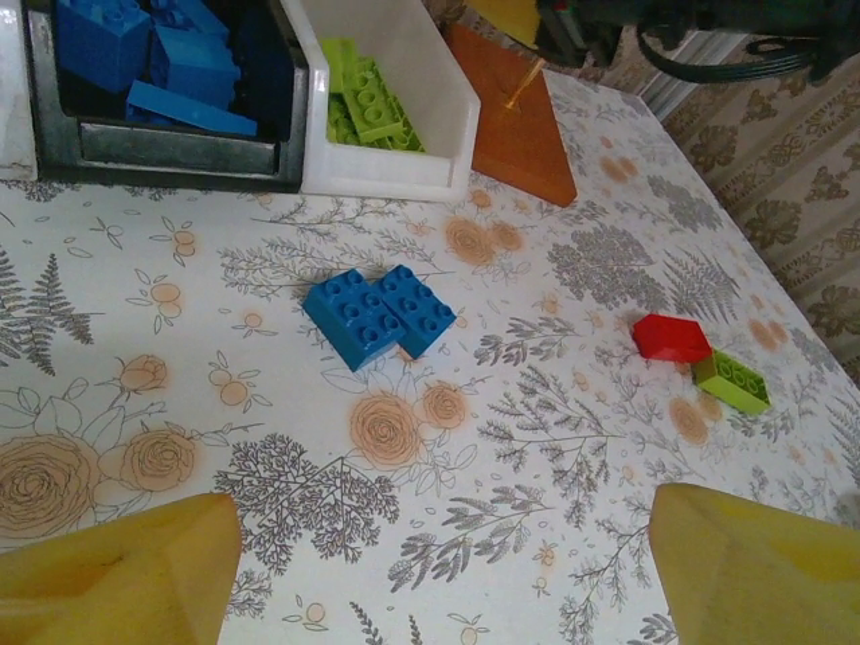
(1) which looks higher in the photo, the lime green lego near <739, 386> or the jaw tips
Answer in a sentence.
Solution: In the photo, the lime green lego near <739, 386> appears higher than the jaw tips.
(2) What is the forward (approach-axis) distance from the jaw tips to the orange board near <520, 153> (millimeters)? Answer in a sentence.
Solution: The gripper's remaining advance to be level with the orange board near <520, 153> is 415 millimeters.
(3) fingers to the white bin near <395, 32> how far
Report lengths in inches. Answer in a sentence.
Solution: The white bin near <395, 32> sits 15.8 inches from the gripper's fingertips.
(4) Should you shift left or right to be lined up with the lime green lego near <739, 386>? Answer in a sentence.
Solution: Measured against the claw, the lime green lego near <739, 386> lies right.
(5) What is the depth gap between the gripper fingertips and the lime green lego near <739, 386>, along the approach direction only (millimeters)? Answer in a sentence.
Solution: Along where the gripper points, the separation between its tips and the lime green lego near <739, 386> is 298 millimeters.
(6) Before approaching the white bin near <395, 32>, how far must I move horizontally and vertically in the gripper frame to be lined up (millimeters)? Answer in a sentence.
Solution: Aligning the claw with the white bin near <395, 32> in the gripper's frame takes 33 millimeters left and 98 millimeters up.
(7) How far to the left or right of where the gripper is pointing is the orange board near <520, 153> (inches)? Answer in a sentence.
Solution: The TCP must translate sideways to align with the orange board near <520, 153>, by 2.9 inches right.
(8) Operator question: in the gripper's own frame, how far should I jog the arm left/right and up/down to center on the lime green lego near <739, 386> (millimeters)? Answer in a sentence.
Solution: In the gripper frame, pointing the fingers straight at the lime green lego near <739, 386> calls for a shift of 251 millimeters right and 164 millimeters down.
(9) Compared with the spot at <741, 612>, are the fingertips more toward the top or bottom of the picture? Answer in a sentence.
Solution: The fingertips are nearer the top of the picture than the spot at <741, 612>.
